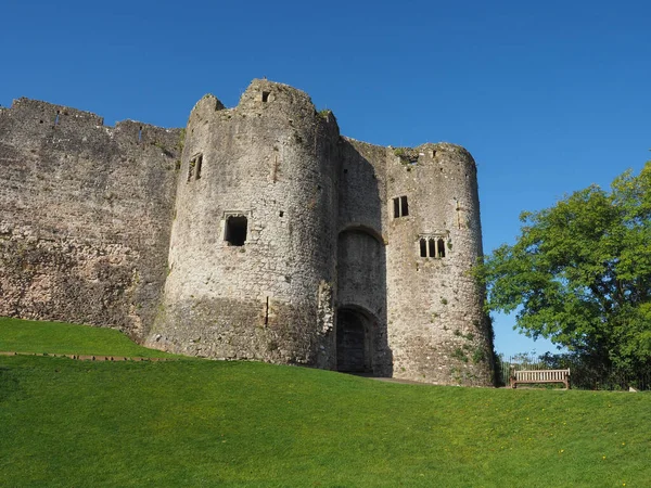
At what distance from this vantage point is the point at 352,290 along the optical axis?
30.2 metres

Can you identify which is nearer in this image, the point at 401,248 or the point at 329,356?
the point at 329,356

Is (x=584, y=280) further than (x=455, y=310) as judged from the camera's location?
No

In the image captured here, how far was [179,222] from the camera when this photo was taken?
2756cm

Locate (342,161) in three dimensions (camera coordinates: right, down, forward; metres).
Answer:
(0.90, -4.43, 32.22)

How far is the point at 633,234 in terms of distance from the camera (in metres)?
24.4

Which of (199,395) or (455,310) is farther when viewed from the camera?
(455,310)

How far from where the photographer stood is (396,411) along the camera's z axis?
1725cm

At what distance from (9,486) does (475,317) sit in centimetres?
2328

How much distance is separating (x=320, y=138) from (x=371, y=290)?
26.5 ft

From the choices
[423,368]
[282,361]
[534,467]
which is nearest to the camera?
[534,467]

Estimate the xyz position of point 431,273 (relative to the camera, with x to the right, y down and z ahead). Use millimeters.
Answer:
(5337, 1505, 30453)

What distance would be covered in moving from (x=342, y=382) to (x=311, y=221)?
850 cm

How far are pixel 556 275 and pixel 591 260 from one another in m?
1.71

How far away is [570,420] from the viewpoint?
15109mm

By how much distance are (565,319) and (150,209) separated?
64.0ft

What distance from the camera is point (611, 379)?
82.8ft

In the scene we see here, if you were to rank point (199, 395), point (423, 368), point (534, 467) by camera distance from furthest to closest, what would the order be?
point (423, 368) > point (199, 395) > point (534, 467)

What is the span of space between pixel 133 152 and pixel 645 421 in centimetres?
2489

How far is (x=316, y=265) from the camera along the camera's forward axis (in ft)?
85.3

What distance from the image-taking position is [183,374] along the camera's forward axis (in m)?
18.8

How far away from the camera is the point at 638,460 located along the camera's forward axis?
12.0 metres

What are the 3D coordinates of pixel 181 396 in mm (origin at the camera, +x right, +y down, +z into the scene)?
(-3967, 4207, 16656)
